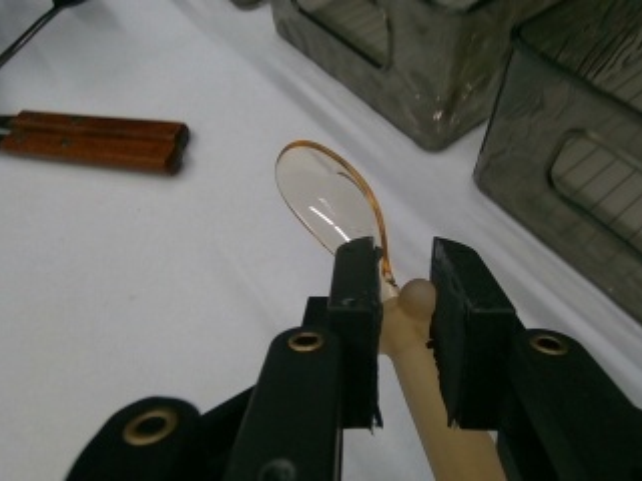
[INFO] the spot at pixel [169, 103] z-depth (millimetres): 262
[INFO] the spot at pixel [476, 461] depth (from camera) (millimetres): 76
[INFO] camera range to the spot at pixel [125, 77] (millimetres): 280
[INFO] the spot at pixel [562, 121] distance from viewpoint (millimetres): 141
